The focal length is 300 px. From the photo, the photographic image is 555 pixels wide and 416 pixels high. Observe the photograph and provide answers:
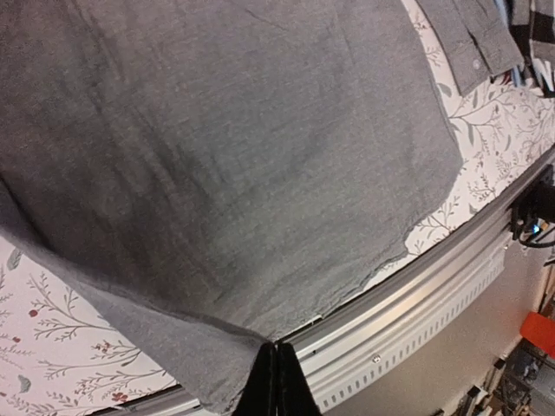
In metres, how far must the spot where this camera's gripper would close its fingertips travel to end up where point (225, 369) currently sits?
0.145

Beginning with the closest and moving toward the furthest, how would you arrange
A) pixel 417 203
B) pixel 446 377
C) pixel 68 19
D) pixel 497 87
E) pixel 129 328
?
1. pixel 68 19
2. pixel 129 328
3. pixel 417 203
4. pixel 497 87
5. pixel 446 377

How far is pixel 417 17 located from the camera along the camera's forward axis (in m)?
0.211

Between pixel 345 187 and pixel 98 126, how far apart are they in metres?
0.173

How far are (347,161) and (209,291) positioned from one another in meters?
0.136

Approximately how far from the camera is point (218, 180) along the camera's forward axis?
18.2 cm

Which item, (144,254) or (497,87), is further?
(497,87)

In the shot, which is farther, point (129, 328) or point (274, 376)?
point (129, 328)

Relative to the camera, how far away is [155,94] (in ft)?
0.507

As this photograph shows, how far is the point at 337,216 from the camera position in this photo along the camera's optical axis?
0.220 m

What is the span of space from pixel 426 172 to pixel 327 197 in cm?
11.1

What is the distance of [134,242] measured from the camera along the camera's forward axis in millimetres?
171

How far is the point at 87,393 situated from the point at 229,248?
0.610ft

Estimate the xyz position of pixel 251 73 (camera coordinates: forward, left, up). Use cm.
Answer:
(17.3, 1.5, 8.2)

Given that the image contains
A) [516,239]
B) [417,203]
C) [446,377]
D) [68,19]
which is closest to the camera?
[68,19]

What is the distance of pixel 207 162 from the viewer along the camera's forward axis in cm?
17.7

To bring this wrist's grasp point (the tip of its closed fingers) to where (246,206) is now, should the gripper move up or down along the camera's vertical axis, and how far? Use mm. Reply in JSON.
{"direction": "up", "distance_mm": 50}

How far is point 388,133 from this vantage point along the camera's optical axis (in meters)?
0.222

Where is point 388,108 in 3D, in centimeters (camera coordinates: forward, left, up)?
(21.8, -9.1, 7.7)

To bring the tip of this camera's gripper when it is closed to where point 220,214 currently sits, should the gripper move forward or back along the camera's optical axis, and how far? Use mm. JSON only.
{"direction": "forward", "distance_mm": 94}

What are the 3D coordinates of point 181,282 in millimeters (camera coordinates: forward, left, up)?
(188, 63, -53)

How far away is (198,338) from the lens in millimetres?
194

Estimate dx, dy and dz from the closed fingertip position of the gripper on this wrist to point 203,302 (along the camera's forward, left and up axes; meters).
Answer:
(0.103, 0.051, -0.018)

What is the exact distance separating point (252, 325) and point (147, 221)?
113mm

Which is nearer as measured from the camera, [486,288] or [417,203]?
[417,203]

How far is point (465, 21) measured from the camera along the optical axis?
0.758 ft

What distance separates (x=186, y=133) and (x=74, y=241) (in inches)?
3.90
